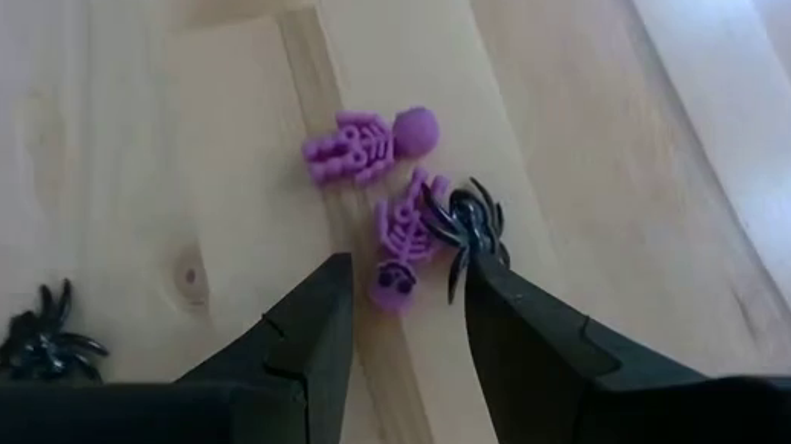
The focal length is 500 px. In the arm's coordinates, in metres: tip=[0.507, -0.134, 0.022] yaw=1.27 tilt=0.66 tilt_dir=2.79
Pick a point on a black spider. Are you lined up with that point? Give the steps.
Black spider: at (471, 225)
Going straight down, the gripper lands at: (416, 285)
Gap right in the picture ≈ 0.014 m
Gap up in the picture ≈ 0.015 m
Picture right, in the arm's axes = (cos(yaw), sin(yaw)) = (cos(1.27), sin(1.27)) = (0.296, 0.955)
Picture up, in the arm's axes = (-sin(yaw), cos(yaw)) = (-0.955, 0.296)
Move = gap right × picture right + gap up × picture up = 0.014 × (0.296, 0.955) + 0.015 × (-0.955, 0.296) = (-0.010, 0.018) m
Target = tip + move = (0.507, -0.134) + (-0.010, 0.018) = (0.497, -0.116) m
Length of the move = √((-0.010)² + 0.018²) = 0.021 m
Lined up (within 0.02 m)? 0.021 ≥ 0.02, so no
